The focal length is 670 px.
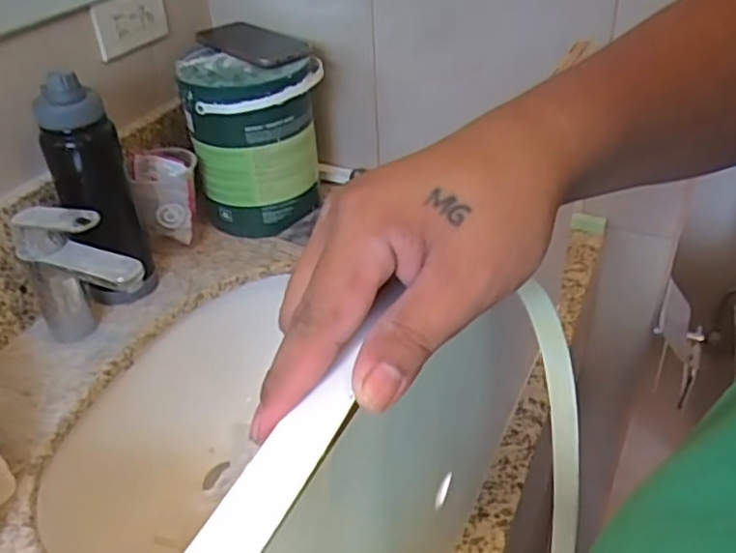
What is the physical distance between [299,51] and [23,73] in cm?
32.4

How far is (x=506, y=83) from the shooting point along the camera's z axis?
104.5cm

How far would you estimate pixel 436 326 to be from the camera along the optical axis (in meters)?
0.24

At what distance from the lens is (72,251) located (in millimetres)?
702

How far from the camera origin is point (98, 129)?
0.73 metres

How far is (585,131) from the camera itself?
0.865 feet

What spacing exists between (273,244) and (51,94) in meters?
0.32

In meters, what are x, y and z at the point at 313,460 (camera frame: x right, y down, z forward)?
(-0.018, 0.062, 0.227)

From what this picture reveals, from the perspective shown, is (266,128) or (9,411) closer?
(9,411)

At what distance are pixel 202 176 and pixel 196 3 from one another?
10.26 inches

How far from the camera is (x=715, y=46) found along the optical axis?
12.16 inches

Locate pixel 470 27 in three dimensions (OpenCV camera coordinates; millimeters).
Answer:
(135, -327, 886)

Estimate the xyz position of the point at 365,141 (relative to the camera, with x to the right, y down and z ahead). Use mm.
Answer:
(-4, -216, 1083)

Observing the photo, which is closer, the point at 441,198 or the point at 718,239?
the point at 441,198

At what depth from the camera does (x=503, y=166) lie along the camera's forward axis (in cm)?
23.8

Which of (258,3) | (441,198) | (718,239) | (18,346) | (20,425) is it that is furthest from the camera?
(718,239)

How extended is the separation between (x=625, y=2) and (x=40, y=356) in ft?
2.43

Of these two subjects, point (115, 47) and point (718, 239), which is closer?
point (115, 47)

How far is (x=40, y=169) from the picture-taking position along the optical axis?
2.528 feet

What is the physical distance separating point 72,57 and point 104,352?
1.135 feet

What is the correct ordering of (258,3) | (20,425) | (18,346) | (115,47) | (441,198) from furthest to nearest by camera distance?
(258,3) → (115,47) → (18,346) → (20,425) → (441,198)

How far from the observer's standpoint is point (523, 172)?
0.786 ft

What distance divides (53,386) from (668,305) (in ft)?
2.62
